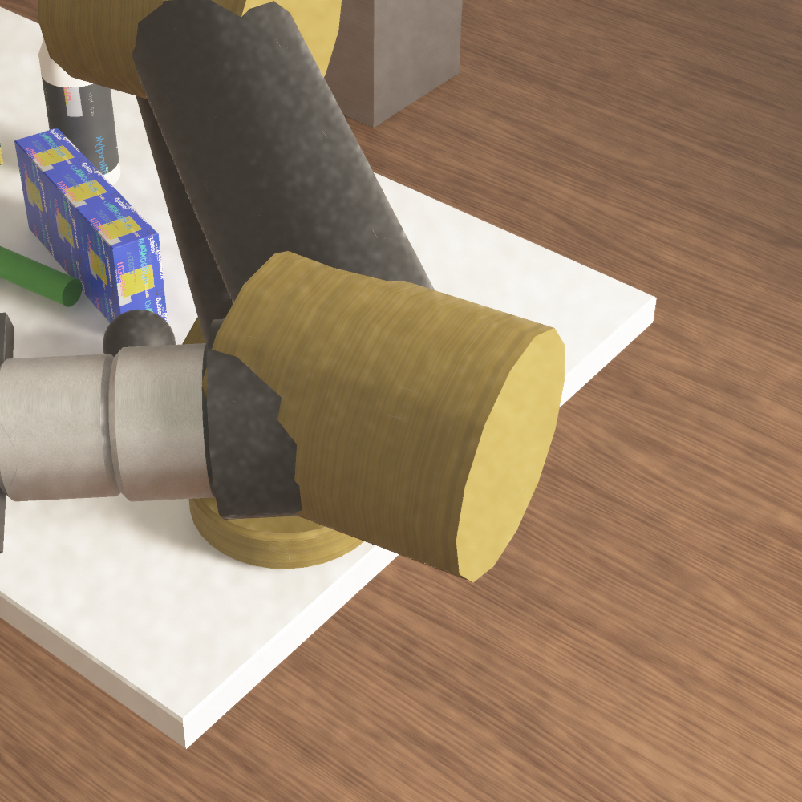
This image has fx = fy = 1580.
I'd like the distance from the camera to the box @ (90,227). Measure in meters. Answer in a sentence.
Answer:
The distance between the lens and the box @ (90,227) is 1.25 m.
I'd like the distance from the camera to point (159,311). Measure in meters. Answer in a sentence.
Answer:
The distance between the lens and point (159,311) is 1.29 m.
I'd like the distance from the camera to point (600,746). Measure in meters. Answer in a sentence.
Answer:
The distance between the lens and point (600,746) is 1.92 m.
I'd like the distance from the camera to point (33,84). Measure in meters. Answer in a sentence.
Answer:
The distance between the lens and point (33,84) is 1.60 m.
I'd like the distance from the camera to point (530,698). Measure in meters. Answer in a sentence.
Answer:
The distance between the lens and point (530,698) is 1.97 m.
